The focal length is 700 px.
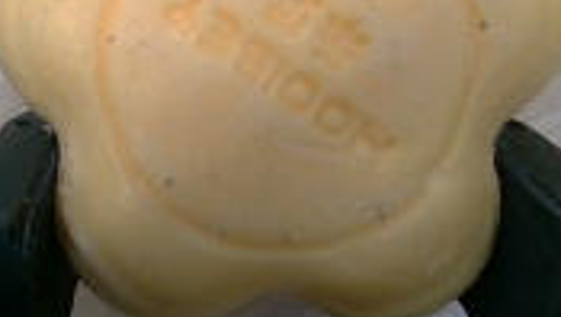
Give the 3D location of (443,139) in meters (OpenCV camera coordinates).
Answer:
(0.016, -0.002, 0.074)

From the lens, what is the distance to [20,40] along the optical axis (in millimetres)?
72

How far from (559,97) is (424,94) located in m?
0.055

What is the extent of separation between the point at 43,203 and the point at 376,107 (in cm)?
3.8

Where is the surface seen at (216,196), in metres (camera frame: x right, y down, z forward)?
(-0.007, 0.004, 0.071)

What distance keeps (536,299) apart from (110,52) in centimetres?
5.3

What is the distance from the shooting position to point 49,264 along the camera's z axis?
0.260ft

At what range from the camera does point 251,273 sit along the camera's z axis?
7.4 centimetres

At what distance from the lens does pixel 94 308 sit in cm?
11.8

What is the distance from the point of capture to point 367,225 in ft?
0.244

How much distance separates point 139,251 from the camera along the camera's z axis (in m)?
0.073

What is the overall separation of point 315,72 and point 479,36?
0.69 inches

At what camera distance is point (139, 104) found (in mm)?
69

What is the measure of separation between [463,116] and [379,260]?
0.017 m

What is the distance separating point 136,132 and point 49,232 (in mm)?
19

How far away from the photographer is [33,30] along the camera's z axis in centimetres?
7.1

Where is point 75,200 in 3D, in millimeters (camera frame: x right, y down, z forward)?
(-23, 5, 75)

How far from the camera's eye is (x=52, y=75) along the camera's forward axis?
7.1 cm
